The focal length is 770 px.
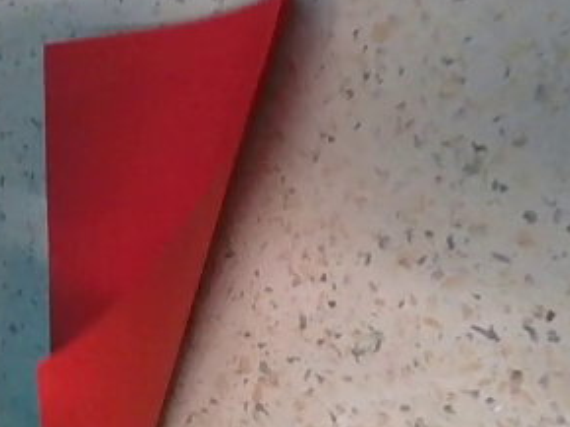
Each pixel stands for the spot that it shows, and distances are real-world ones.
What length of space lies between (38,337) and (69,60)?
0.280 feet

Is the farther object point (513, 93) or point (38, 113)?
point (38, 113)

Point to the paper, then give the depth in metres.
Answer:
[150, 178], 0.200 metres

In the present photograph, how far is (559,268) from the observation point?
13.6 cm

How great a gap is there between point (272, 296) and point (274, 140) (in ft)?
0.116

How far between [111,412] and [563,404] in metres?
0.102

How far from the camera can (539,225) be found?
13.9 cm

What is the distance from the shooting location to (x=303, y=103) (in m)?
0.171

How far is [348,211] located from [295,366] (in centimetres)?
3.7

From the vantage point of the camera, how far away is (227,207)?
0.606ft

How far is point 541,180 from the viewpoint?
0.454ft

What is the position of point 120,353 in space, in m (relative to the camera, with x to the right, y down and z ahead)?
(-0.038, 0.033, 0.178)

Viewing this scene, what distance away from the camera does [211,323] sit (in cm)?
18.8

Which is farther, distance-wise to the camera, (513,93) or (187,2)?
(187,2)

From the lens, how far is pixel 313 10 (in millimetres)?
169

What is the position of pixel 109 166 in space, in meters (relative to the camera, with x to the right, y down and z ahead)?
(-0.049, -0.013, 0.210)

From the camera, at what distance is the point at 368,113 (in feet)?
0.526

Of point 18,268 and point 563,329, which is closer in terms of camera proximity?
point 563,329
